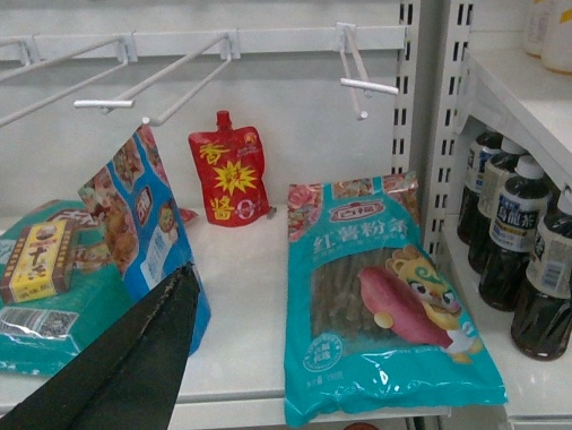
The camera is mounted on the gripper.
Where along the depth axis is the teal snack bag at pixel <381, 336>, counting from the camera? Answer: 439mm
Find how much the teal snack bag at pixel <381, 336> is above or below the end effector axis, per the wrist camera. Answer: 282mm down
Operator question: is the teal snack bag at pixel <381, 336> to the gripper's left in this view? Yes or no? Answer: no
